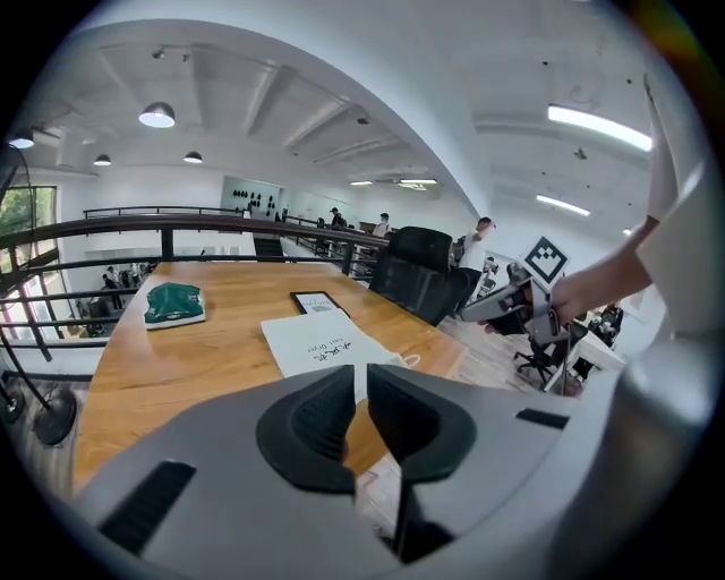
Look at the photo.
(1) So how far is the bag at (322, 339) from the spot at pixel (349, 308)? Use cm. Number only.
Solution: 23.4
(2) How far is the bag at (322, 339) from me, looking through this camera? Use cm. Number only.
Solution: 43.1
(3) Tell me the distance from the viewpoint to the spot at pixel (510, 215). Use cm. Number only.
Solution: 384.2
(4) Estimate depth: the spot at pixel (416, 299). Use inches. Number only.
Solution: 30.5
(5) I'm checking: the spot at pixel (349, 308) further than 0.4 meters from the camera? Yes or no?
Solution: yes
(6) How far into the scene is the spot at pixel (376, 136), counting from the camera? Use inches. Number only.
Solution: 136.9
